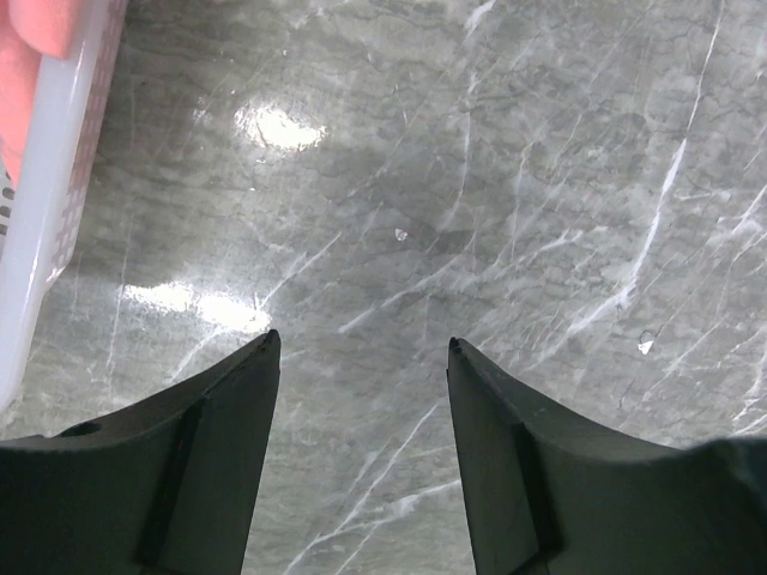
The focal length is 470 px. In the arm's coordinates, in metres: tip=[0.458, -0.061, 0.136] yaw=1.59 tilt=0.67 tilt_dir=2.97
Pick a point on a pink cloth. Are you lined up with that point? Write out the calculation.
Pink cloth: at (36, 26)
Where the gripper would land if lowered straight down: (341, 275)
Gap right in the picture ≈ -0.083 m
Gap up in the picture ≈ 0.089 m
Picture right, in the arm's axes = (cos(yaw), sin(yaw)) = (cos(1.59), sin(1.59)) = (-0.019, 1.000)
Picture up, in the arm's axes = (-sin(yaw), cos(yaw)) = (-1.000, -0.019)
Move = gap right × picture right + gap up × picture up = -0.083 × (-0.019, 1.000) + 0.089 × (-1.000, -0.019) = (-0.087, -0.085) m
Goal = tip + move = (0.458, -0.061) + (-0.087, -0.085) = (0.371, -0.146) m
Distance to move = √((-0.087)² + (-0.085)²) = 0.122 m
Lined up (within 0.02 m)? 0.122 ≥ 0.02, so no
